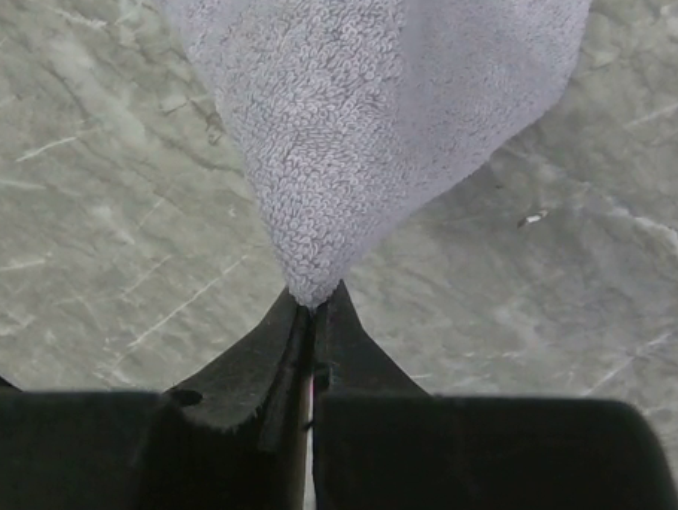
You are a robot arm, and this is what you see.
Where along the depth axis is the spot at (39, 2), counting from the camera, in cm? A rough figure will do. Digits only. 20
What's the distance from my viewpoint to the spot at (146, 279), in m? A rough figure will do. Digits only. 0.27
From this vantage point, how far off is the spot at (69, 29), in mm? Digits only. 209
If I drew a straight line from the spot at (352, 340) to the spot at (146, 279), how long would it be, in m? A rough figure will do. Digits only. 0.20
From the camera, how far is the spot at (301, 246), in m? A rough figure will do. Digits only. 0.13
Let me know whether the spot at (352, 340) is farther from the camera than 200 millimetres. no
